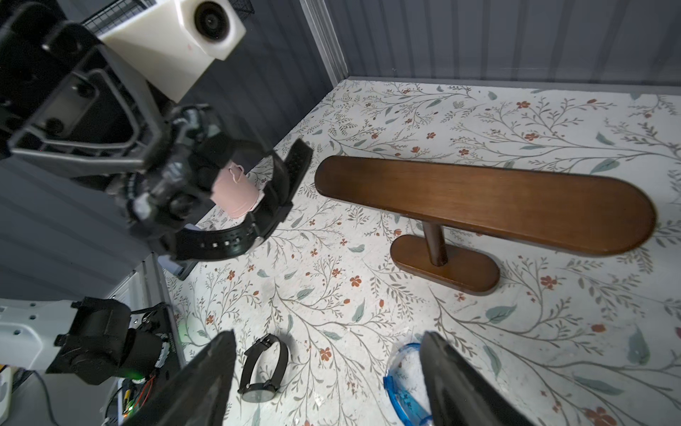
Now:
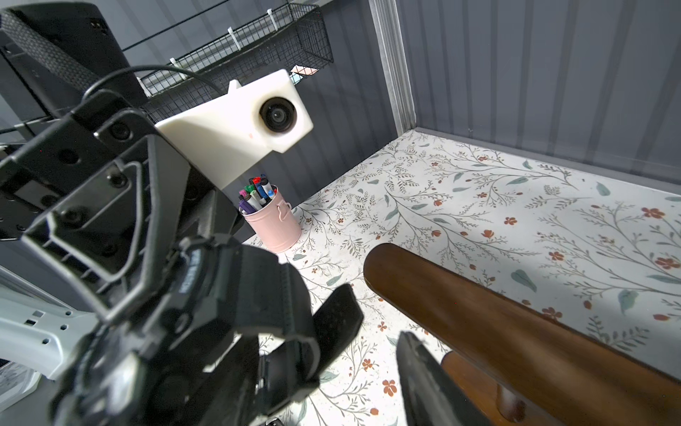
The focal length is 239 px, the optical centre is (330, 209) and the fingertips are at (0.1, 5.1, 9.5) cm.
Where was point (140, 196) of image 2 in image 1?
[117, 93]
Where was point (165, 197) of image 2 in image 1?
[141, 89]
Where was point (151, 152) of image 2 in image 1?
[108, 57]
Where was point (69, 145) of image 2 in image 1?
[19, 61]
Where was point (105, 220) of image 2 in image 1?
[87, 124]
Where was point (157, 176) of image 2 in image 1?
[126, 74]
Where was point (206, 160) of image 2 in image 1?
[154, 75]
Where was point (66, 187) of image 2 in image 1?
[29, 105]
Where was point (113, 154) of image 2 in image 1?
[67, 68]
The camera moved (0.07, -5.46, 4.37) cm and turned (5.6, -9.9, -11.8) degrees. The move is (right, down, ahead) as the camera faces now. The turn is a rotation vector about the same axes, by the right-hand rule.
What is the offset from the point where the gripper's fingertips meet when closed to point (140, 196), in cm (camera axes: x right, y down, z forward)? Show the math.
Same point in image 1: (117, 93)
Lens distortion: small, but non-square pixels can throw off triangulation
Depth ≈ 8.8 cm
Right of the camera = (x − centre x) × depth ÷ focal length = (140 − 330) × 8.8 ÷ 239 = -7.0 cm
Down from the camera = (y − centre y) × depth ÷ focal length = (196 − 209) × 8.8 ÷ 239 = -0.5 cm
From the fingertips = (right, down, depth) − fingertips = (-7.0, -0.5, 8.8) − (0.1, 5.1, 9.5) = (-7.1, -5.6, -0.7) cm
Would the fingertips close on that exact spot? no
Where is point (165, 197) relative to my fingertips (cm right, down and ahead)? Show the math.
Same point in image 1: (141, 89)
Lens distortion: small, but non-square pixels can throw off triangulation
Depth ≈ 8.8 cm
Right of the camera = (x − centre x) × depth ÷ focal length = (165 − 330) × 8.8 ÷ 239 = -6.1 cm
Down from the camera = (y − centre y) × depth ÷ focal length = (197 − 209) × 8.8 ÷ 239 = -0.4 cm
From the fingertips = (right, down, depth) − fingertips = (-6.1, -0.4, 8.8) − (0.1, 5.1, 9.5) = (-6.2, -5.5, -0.7) cm
Would the fingertips close on that exact spot? no
